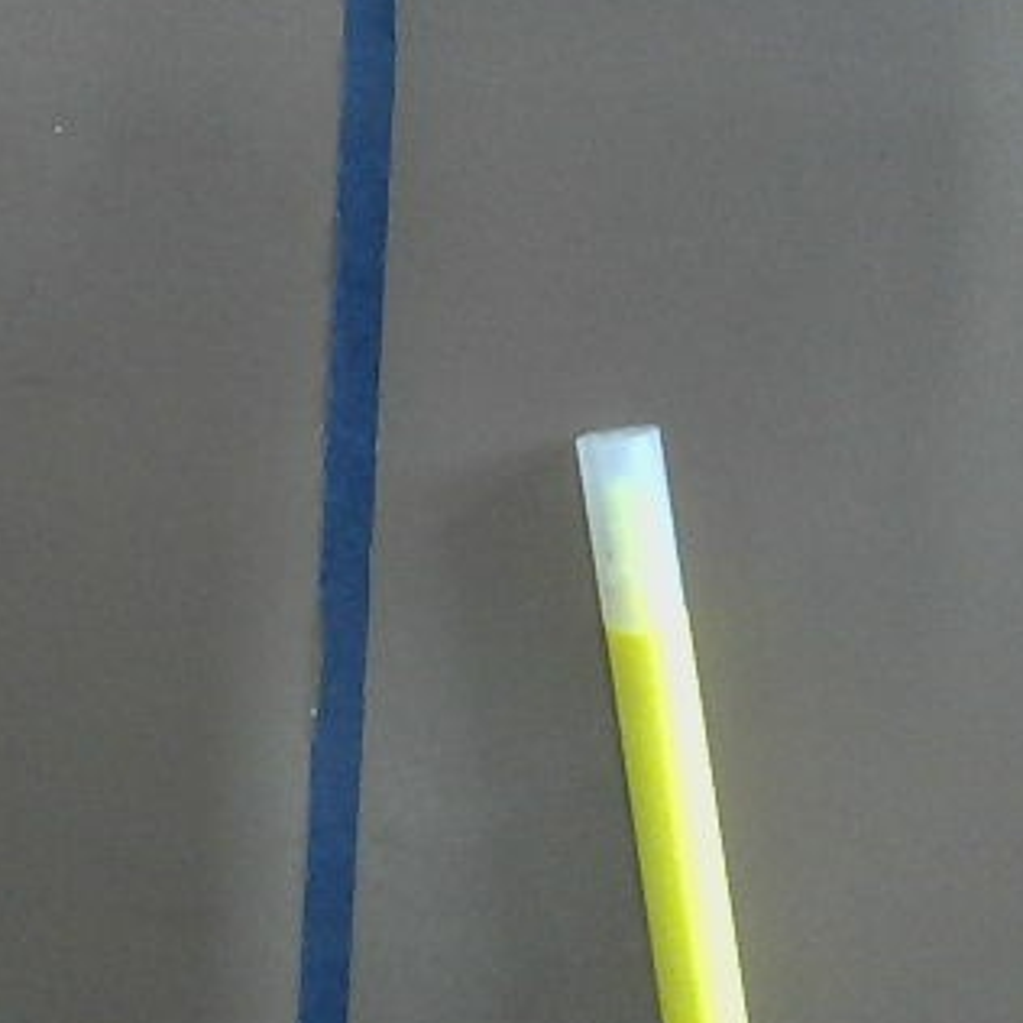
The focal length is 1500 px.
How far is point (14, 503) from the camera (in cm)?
29.2
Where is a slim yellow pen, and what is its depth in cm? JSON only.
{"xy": [684, 888], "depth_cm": 27.9}
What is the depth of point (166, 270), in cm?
28.6
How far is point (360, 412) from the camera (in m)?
0.286
